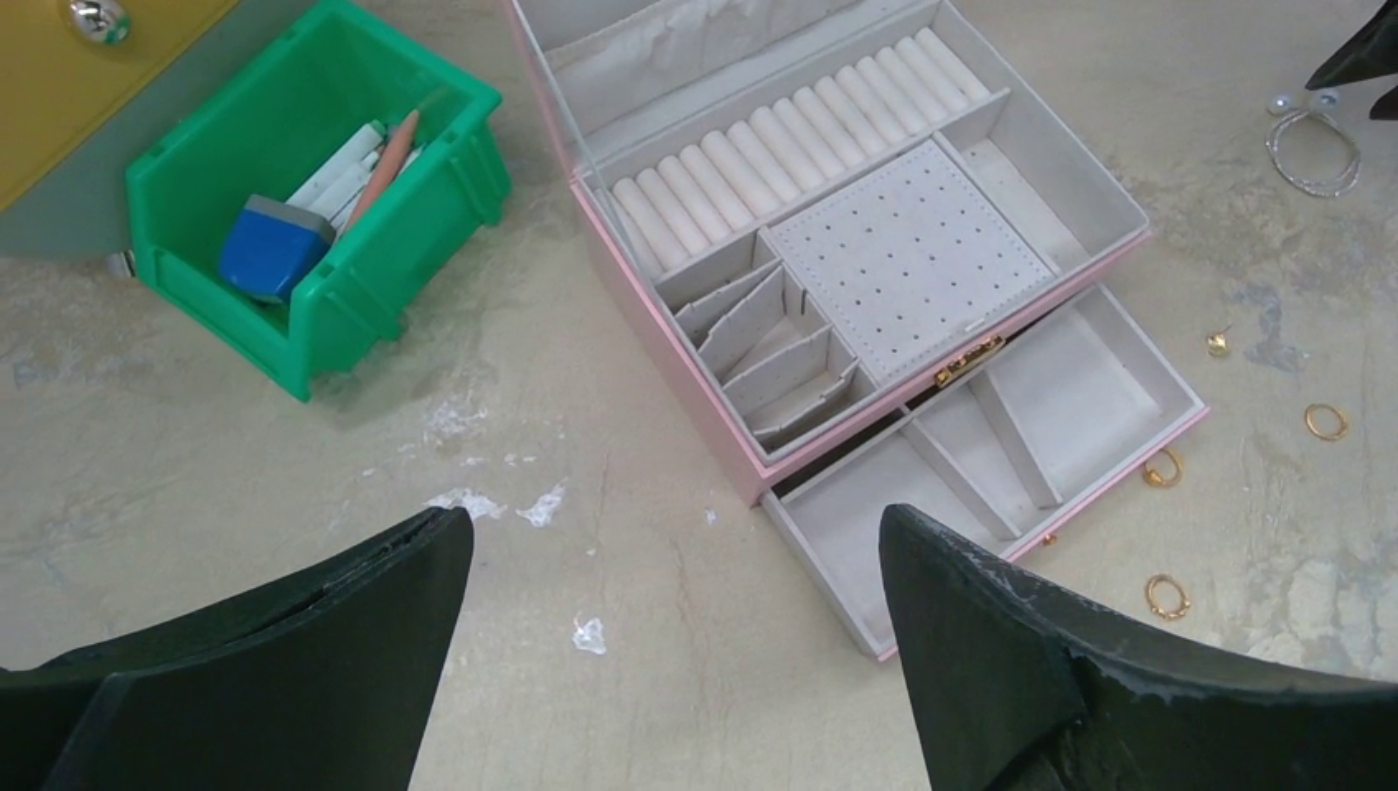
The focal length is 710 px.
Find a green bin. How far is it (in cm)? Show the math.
Position in the image: (342, 74)
Opposite edges: (201, 322), (434, 55)
Apparent size = √((434 - 201)² + (322 - 55)²) = 354 px
True size ≈ 18.3 cm
Depth = focal length · true size / apparent size = 710 · 18.3 / 354 = 36.7 cm
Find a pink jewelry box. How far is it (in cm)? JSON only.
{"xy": [861, 223], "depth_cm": 34.3}
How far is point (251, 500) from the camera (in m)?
0.368
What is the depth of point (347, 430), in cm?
38.0
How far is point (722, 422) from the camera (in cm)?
30.8
